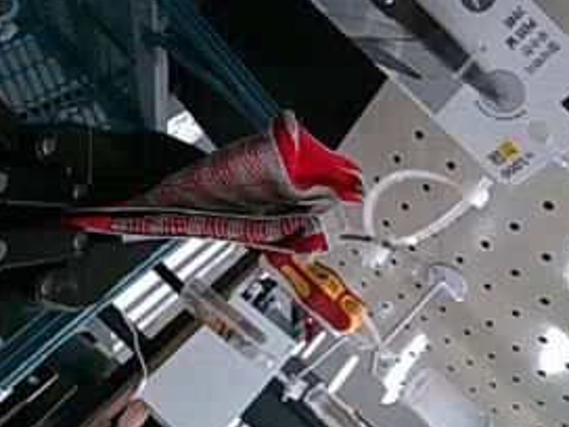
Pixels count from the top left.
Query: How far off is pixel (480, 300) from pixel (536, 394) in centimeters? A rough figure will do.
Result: roughly 11 cm
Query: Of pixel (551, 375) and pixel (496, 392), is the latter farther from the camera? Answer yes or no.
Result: yes
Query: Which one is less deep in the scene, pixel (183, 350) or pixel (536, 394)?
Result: pixel (536, 394)
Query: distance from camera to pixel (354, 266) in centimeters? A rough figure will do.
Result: roughly 43 cm
